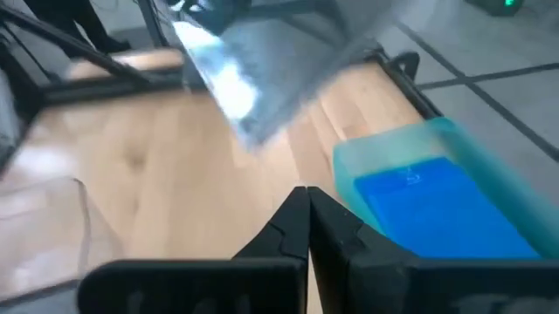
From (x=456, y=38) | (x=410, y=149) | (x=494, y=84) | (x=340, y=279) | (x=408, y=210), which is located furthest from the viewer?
(x=456, y=38)

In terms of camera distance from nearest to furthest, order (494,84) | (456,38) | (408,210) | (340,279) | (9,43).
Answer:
1. (340,279)
2. (408,210)
3. (9,43)
4. (494,84)
5. (456,38)

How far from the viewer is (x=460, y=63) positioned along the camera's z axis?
221.2cm

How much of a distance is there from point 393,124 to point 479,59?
7.786 feet

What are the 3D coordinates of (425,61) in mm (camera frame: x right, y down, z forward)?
(1197, -764, 2256)

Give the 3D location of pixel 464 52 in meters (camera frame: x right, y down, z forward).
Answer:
(1.558, -0.862, 2.320)

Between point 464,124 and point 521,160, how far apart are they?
35.6cm

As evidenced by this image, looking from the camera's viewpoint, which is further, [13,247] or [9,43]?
[9,43]

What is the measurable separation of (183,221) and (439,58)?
2.54 meters

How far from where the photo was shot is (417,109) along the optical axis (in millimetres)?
510

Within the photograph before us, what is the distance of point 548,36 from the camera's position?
95.50 inches

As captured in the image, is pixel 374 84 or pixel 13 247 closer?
pixel 13 247

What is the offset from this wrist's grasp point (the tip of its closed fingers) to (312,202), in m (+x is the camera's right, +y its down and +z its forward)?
(0.000, -0.003, -0.020)

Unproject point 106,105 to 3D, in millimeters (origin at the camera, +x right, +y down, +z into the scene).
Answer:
(-347, -100, 563)

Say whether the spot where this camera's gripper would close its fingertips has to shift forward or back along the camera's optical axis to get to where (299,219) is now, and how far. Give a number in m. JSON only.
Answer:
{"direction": "back", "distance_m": 0.034}

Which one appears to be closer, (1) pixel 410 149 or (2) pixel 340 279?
(2) pixel 340 279

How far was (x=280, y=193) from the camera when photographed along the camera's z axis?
0.40 metres

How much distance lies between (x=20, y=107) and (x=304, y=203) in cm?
67.6

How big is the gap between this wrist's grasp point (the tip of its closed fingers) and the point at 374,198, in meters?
0.27

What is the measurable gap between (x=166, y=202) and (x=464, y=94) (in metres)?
2.18

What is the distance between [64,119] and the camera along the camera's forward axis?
1.769 ft

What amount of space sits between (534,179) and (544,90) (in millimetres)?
925

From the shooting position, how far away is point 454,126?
15.83 inches

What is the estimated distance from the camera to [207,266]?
34 millimetres

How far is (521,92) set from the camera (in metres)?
1.93

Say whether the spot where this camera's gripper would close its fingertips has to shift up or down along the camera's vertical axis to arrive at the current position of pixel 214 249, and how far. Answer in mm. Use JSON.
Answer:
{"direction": "down", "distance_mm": 98}

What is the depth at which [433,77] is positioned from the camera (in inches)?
82.76
